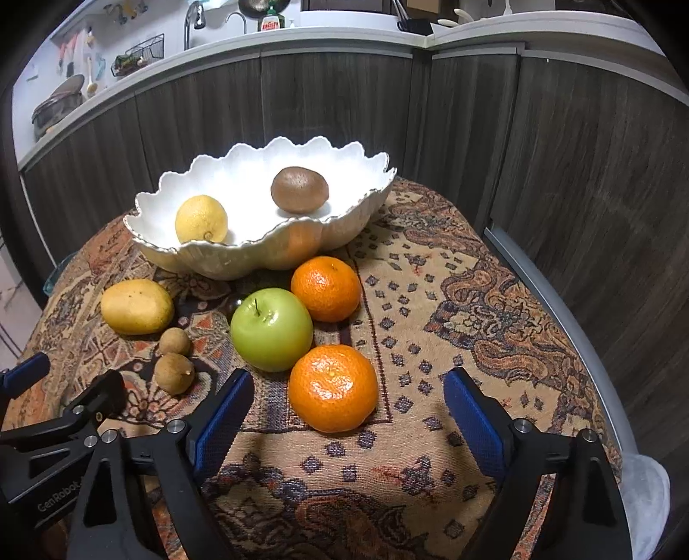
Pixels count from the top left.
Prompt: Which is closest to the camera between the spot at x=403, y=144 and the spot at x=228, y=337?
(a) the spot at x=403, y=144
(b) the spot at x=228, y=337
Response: (b)

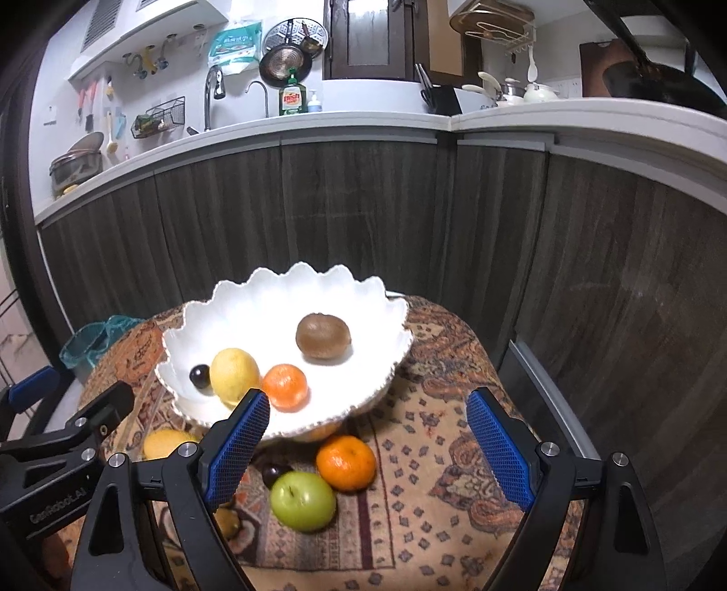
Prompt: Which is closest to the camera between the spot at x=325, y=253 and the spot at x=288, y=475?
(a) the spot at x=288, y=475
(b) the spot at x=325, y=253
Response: (a)

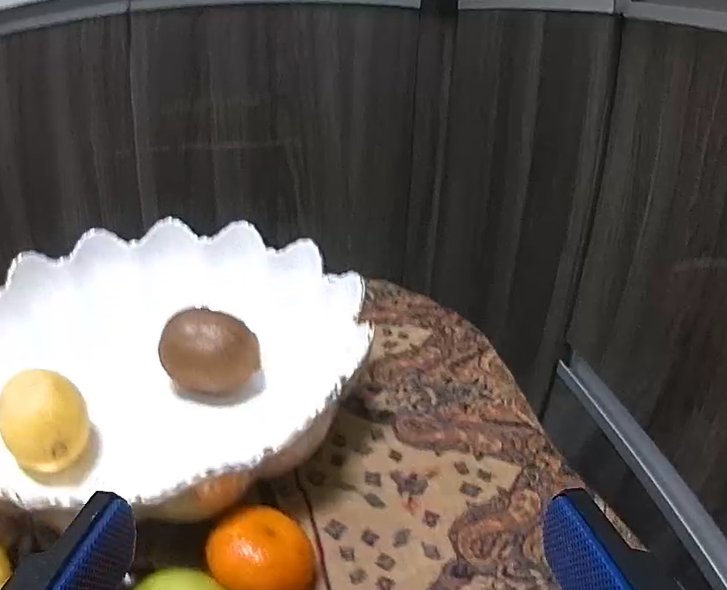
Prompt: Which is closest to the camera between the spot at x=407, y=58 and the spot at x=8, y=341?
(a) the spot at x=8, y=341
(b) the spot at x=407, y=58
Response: (a)

